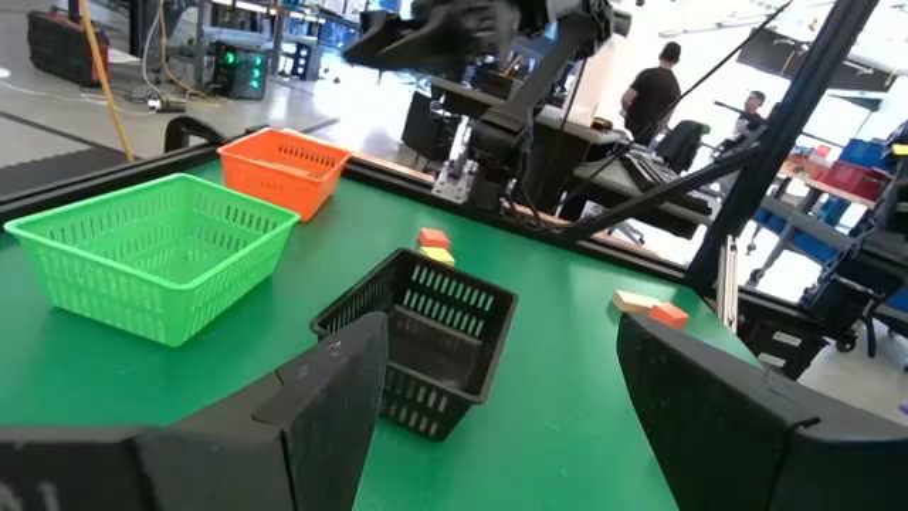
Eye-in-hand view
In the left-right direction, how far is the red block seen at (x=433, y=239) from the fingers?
Left 4.0 cm.
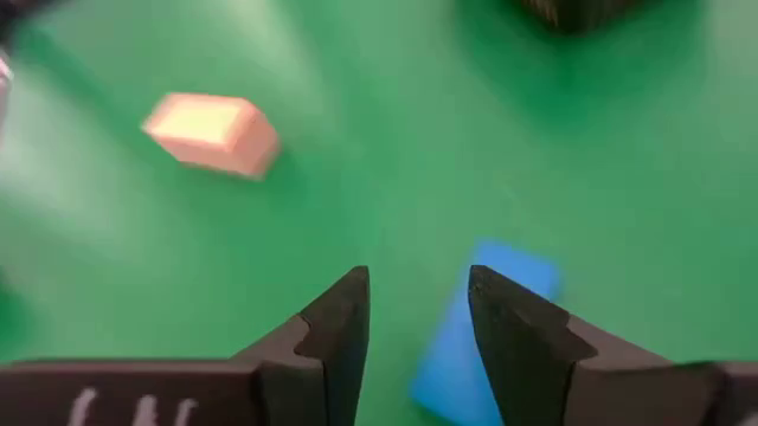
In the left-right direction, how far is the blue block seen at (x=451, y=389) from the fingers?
Right 1.2 cm.
